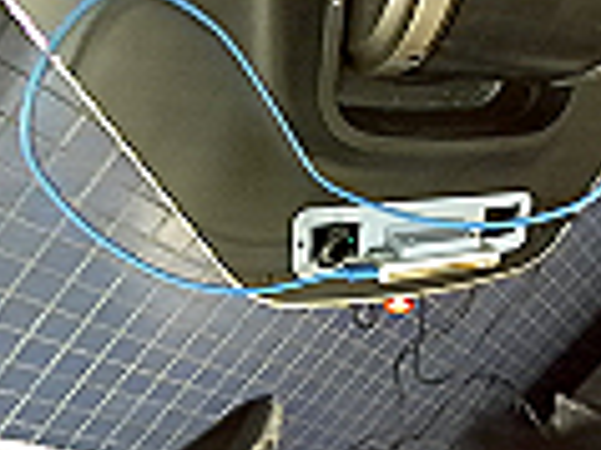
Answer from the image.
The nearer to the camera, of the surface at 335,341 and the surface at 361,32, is the surface at 361,32.
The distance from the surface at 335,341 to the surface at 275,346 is 11.8 centimeters.
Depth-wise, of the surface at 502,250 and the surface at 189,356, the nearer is the surface at 502,250.
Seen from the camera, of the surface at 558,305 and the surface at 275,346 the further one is the surface at 558,305.
